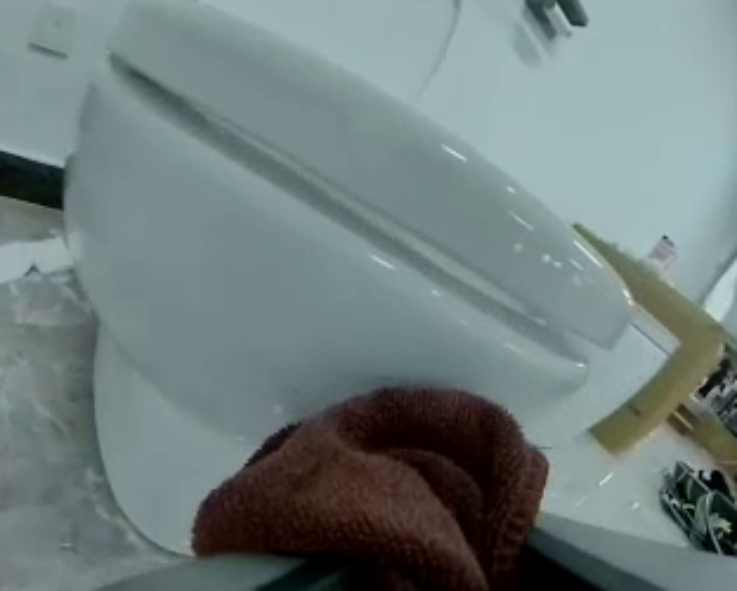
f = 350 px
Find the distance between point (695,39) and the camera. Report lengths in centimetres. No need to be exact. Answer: About 105 cm from the camera.
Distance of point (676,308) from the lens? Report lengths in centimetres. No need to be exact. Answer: About 103 cm.
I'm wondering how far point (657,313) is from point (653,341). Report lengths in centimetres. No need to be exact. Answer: Around 60 cm.
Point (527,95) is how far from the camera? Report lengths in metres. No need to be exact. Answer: 1.02 m or so.
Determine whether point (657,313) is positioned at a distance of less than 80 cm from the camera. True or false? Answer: False.
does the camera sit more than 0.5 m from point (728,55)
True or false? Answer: True.
